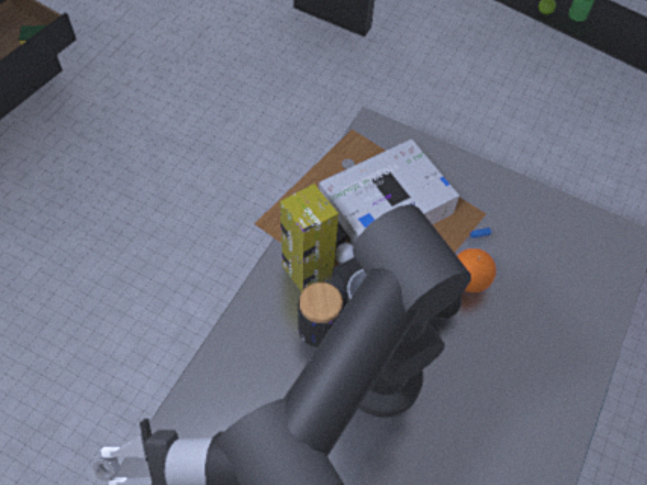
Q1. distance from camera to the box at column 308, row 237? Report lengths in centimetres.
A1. 111.1 cm

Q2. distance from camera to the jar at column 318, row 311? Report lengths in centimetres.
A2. 112.5 cm

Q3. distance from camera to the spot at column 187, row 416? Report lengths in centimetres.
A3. 113.9 cm

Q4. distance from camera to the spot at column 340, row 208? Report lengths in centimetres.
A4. 128.8 cm

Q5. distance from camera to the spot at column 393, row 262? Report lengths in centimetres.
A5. 79.7 cm

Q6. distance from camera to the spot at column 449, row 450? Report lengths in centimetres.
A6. 111.9 cm

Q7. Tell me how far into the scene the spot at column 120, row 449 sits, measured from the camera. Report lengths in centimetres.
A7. 80.0 cm

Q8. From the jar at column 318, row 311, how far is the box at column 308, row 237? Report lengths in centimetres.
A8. 12.1 cm

